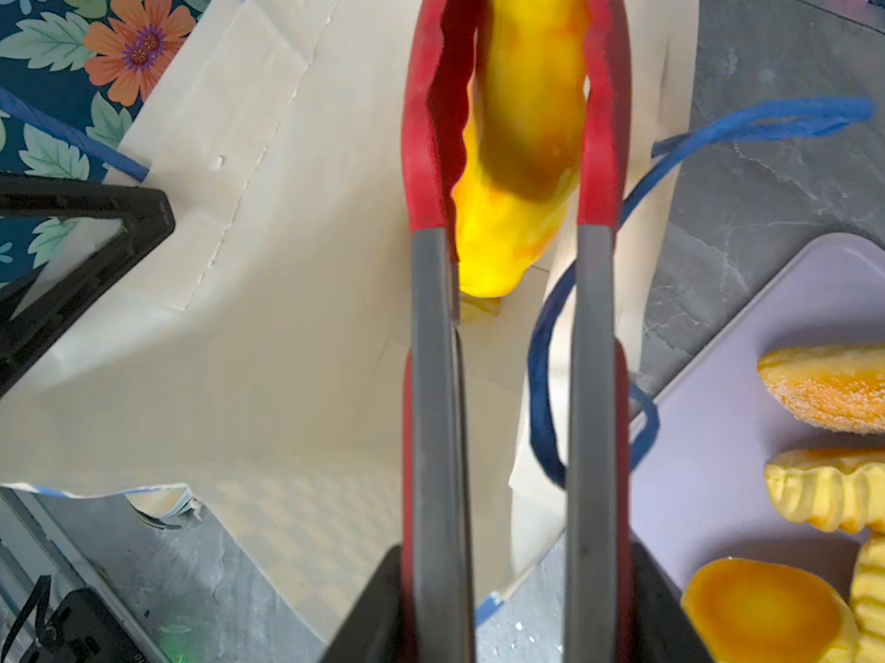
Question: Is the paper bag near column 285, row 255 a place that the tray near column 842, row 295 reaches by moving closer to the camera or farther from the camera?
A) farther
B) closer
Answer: B)

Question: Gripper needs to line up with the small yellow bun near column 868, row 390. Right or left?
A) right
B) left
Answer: A)

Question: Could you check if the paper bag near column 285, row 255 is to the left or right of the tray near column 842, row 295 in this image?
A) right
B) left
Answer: B)

